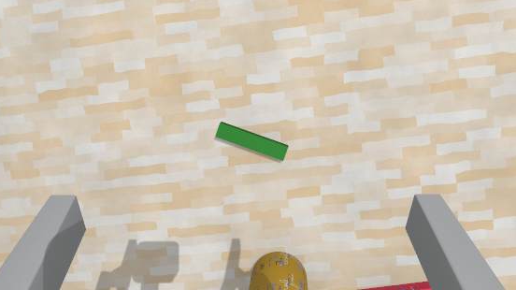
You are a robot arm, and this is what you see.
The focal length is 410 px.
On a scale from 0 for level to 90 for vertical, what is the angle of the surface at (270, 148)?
0°

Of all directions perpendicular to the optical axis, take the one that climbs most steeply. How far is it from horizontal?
11°

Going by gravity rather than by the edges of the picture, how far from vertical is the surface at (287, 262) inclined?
0°

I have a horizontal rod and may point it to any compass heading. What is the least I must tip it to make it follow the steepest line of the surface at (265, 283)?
90°

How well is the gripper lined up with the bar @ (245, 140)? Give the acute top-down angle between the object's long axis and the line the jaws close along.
19°

